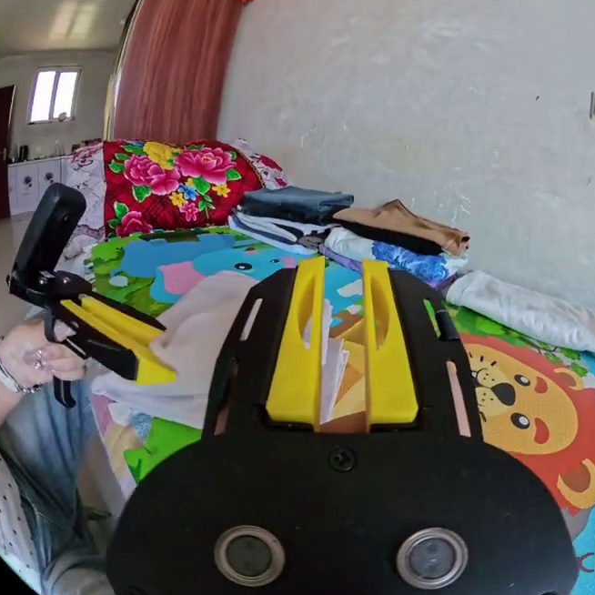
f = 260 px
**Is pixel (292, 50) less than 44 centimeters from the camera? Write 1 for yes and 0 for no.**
0

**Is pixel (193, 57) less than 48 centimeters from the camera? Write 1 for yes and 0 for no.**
0

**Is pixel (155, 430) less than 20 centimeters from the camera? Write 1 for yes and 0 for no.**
0

